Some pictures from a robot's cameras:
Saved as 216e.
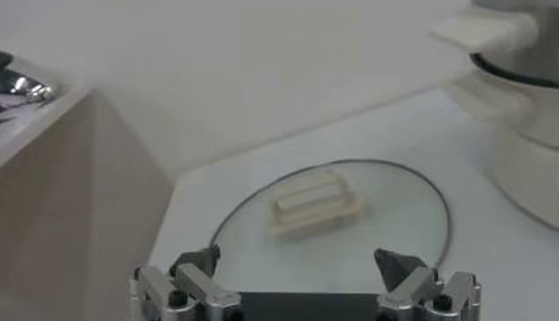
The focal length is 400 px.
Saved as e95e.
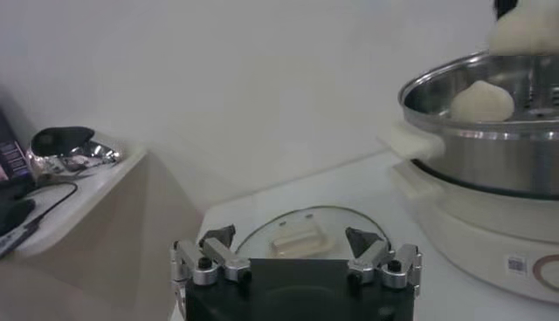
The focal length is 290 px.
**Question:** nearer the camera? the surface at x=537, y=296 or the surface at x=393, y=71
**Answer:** The surface at x=537, y=296, I think.

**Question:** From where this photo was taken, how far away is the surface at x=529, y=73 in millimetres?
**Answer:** Estimated at 407 mm.

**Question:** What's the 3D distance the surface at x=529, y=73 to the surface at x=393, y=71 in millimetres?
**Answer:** Close to 257 mm.

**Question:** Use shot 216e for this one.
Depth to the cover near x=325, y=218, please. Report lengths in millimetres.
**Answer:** 436 mm.

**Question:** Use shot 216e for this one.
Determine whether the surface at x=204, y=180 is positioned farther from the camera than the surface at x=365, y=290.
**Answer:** Yes.

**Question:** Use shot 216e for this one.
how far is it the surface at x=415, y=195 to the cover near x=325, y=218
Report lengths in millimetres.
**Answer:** My estimate is 112 mm.

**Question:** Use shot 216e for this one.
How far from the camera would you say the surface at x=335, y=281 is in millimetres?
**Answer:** Maybe 393 mm.

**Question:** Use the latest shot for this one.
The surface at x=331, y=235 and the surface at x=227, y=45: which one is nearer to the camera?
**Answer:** It's the surface at x=331, y=235.

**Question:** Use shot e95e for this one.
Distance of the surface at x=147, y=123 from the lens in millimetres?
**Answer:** It's about 656 mm away.

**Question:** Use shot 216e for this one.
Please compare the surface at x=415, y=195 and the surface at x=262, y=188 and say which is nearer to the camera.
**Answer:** The surface at x=415, y=195.

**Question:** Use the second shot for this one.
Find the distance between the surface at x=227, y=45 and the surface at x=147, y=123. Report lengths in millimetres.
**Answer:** Close to 254 mm.

